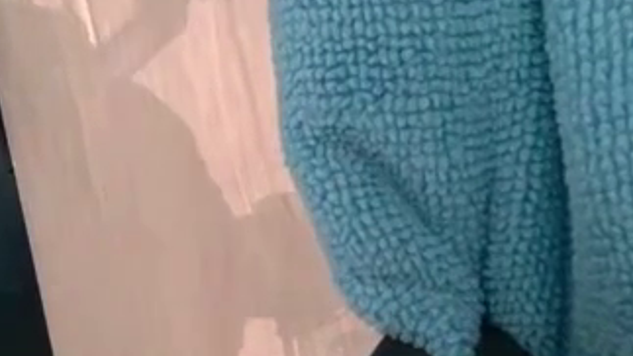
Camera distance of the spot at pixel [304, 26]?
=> Around 3.9 in.
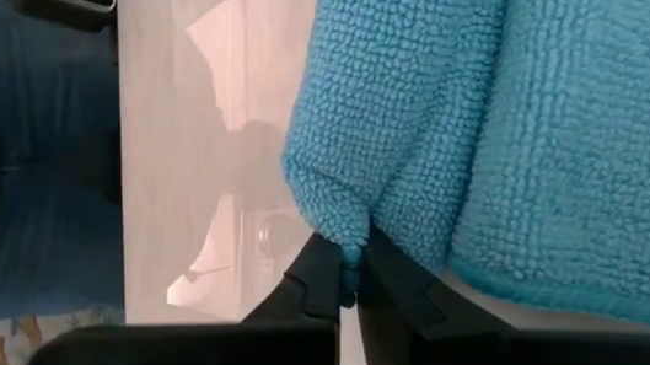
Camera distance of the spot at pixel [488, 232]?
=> Around 3.8 in.
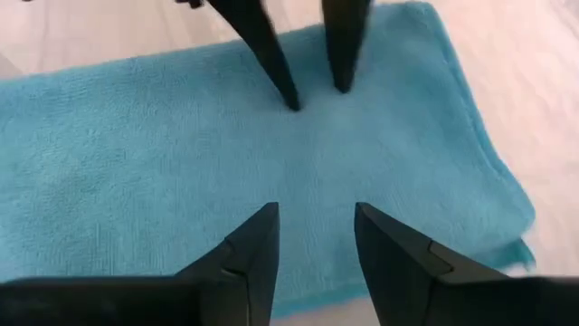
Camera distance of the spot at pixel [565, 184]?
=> Around 5.9 in.
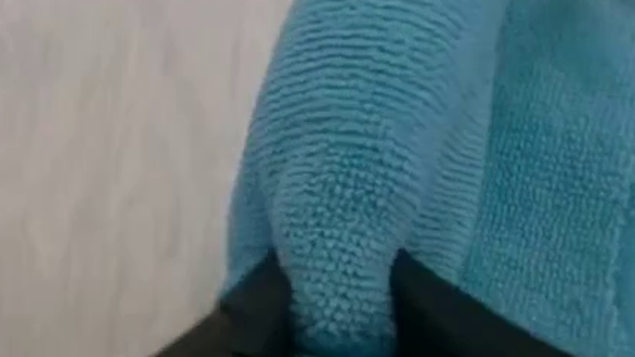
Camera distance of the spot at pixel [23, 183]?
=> Around 4.9 in.
